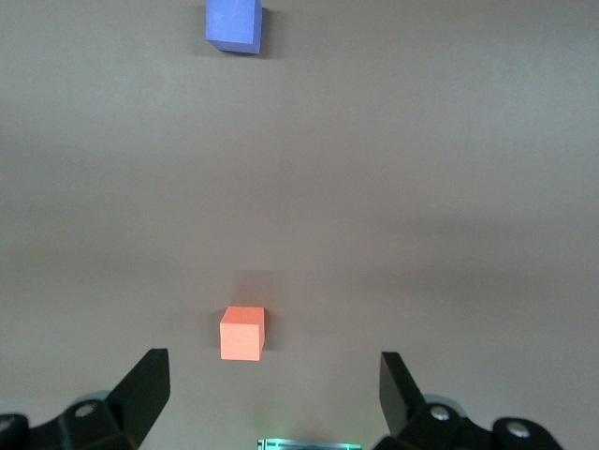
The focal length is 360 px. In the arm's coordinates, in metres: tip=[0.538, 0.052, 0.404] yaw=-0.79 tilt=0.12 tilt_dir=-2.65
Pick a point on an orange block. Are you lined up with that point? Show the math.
Orange block: at (241, 323)
Spot straight below the gripper: (300, 204)
Gap right in the picture ≈ -0.092 m
Gap up in the picture ≈ -0.176 m
Picture right, in the arm's axes = (cos(yaw), sin(yaw)) = (cos(-0.79), sin(-0.79)) = (0.704, -0.710)
Picture up, in the arm's axes = (-sin(yaw), cos(yaw)) = (0.710, 0.704)
Move = gap right × picture right + gap up × picture up = -0.092 × (0.704, -0.710) + (-0.176) × (0.710, 0.704) = (-0.190, -0.059) m
New position = tip + move = (0.538, 0.052) + (-0.190, -0.059) = (0.348, -0.007) m
Distance to move = √((-0.190)² + (-0.059)²) = 0.199 m
Lined up (within 0.02 m)? 0.199 ≥ 0.02, so no
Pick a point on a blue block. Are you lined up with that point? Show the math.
Blue block: at (234, 21)
Spot straight below the gripper: (300, 204)
Gap right in the picture ≈ -0.075 m
Gap up in the picture ≈ 0.239 m
Picture right, in the arm's axes = (cos(yaw), sin(yaw)) = (cos(-0.79), sin(-0.79)) = (0.704, -0.710)
Picture up, in the arm's axes = (-sin(yaw), cos(yaw)) = (0.710, 0.704)
Move = gap right × picture right + gap up × picture up = -0.075 × (0.704, -0.710) + 0.239 × (0.710, 0.704) = (0.117, 0.222) m
New position = tip + move = (0.538, 0.052) + (0.117, 0.222) = (0.655, 0.274) m
Distance to move = √(0.117² + 0.222²) = 0.251 m
Lined up (within 0.02 m)? 0.251 ≥ 0.02, so no
